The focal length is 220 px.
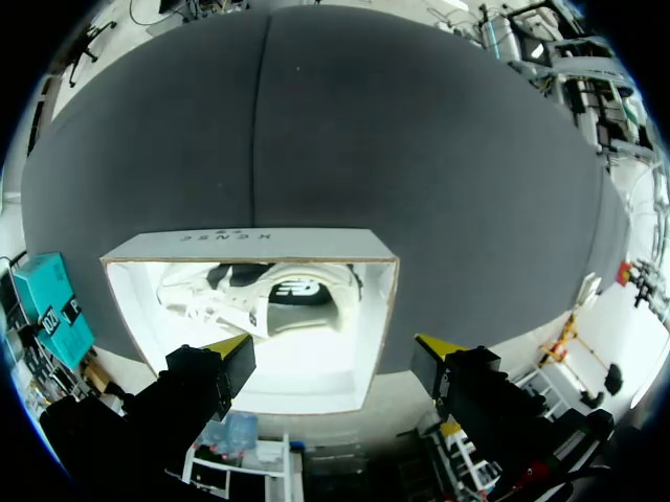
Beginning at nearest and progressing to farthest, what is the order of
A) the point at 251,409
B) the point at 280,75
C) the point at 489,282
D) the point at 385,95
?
the point at 280,75 < the point at 385,95 < the point at 251,409 < the point at 489,282

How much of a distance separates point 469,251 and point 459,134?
19.8 centimetres

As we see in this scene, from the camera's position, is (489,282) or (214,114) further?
(489,282)

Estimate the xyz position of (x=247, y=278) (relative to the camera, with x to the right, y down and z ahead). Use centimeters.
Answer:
(-9.4, 2.3, 22.2)

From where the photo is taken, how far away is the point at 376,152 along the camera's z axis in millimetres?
261

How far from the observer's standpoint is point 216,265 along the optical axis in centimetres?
24.1

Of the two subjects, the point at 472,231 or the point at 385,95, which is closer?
the point at 385,95

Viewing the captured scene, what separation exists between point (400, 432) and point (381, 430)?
428 millimetres

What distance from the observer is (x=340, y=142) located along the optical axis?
252mm

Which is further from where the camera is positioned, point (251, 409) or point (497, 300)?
point (497, 300)

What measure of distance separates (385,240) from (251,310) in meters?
0.20

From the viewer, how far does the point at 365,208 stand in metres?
0.29

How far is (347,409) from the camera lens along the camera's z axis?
12.58 inches

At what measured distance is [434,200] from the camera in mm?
295

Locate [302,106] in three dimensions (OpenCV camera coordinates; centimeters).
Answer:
(-4.2, -18.8, 22.8)

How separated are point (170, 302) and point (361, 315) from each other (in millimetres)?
282

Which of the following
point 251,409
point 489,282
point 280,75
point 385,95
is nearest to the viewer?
point 280,75

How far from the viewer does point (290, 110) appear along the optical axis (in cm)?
22.8

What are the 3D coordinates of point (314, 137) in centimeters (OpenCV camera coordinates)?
(-2.6, -14.8, 24.6)

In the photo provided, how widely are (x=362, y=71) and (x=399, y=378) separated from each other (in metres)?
1.99

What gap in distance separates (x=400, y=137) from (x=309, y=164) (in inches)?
5.01

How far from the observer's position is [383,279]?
0.790 feet

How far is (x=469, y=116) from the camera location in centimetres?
24.8
